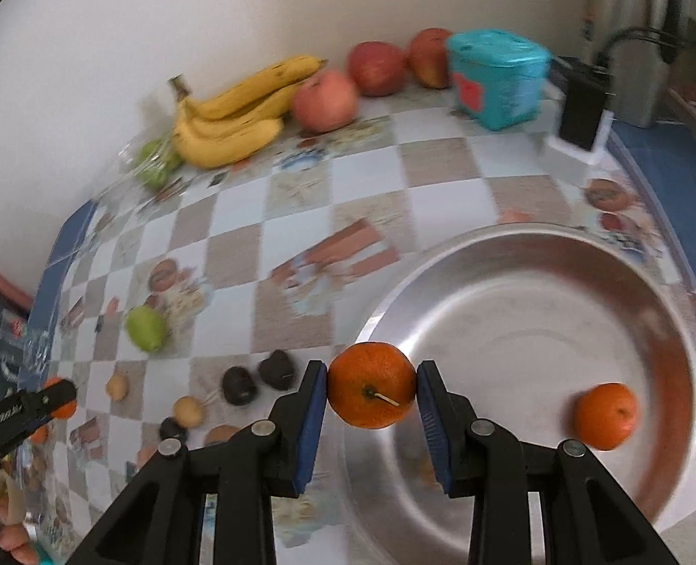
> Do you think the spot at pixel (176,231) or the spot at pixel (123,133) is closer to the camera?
The spot at pixel (176,231) is closer.
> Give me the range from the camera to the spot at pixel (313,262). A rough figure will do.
Roughly 244 millimeters from the viewpoint.
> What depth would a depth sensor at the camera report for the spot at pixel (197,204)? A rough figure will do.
329 millimeters or so.
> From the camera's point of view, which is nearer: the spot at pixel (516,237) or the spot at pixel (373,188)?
The spot at pixel (516,237) is in front.
